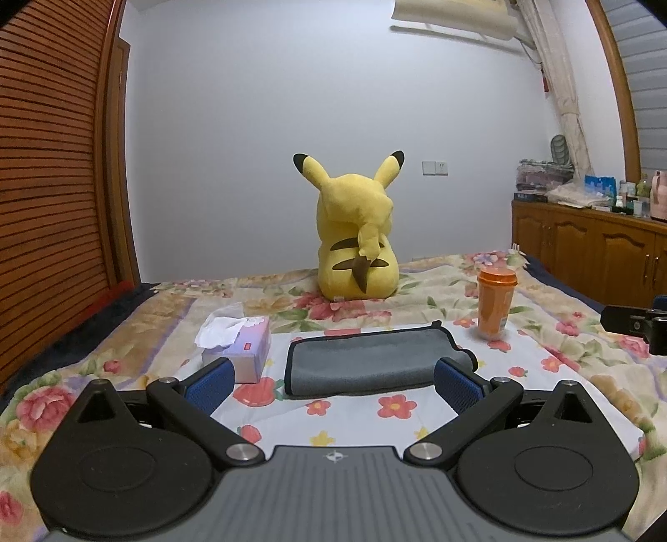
Is the tissue box @ x=237, y=348 in front of the orange cup @ x=495, y=304, as seen from the camera?
Answer:
Yes.
which is nearer, the spot at pixel x=191, y=268 or the wooden cabinet @ x=596, y=254
Answer:
The wooden cabinet @ x=596, y=254.
How far does the grey towel @ x=367, y=362 lie from the point of view of this shot?
Answer:
About 0.5 m.
I want the one farther from the camera, the yellow plush toy @ x=356, y=246 or the spot at pixel x=600, y=262.
Answer:
The spot at pixel x=600, y=262.
Please tell me the depth of the spot at pixel x=448, y=153 as seen from the camera.
Answer:
About 1.8 m.
